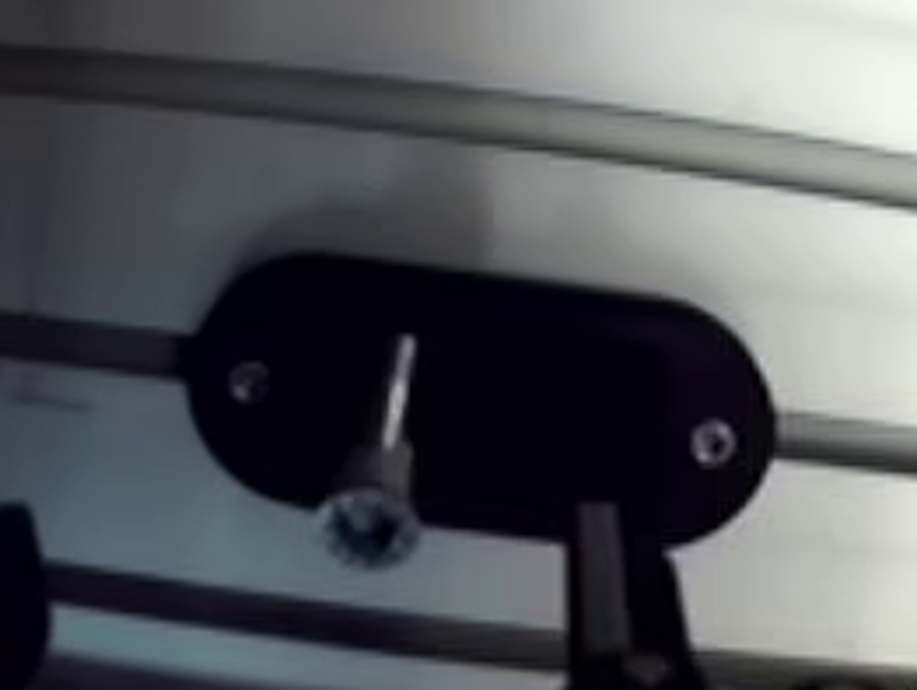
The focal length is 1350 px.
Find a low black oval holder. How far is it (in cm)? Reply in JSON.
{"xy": [586, 397], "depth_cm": 23.2}
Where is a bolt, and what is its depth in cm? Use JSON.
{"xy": [715, 436], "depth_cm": 23.6}
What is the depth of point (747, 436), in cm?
23.5
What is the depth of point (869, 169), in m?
0.235
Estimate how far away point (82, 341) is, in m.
0.243
